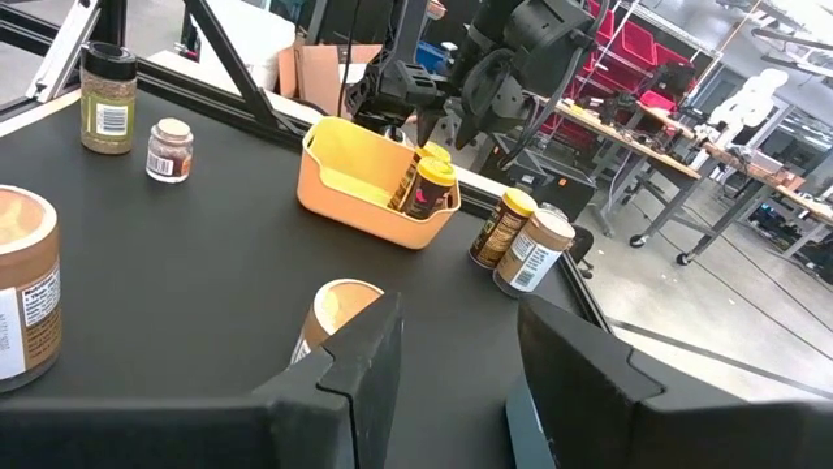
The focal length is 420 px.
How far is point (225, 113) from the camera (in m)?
0.597
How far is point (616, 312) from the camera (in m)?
2.562
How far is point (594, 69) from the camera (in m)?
4.268
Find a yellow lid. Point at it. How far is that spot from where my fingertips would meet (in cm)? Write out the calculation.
Where the fingertips would meet: pixel (458, 308), depth ≈ 10.9 cm
Yellow lid: pixel (518, 201), depth ≈ 55.2 cm
Forward = object depth - fingertip depth = 55.2 - 10.9 = 44.3 cm
Right of the fingertips ≈ 12.1 cm
Down from the fingertips ≈ -6.5 cm
Distance = sqrt(forward^2 + right^2 + down^2) = sqrt(44.3^2 + 12.1^2 + (-6.5)^2) = 46.4 cm
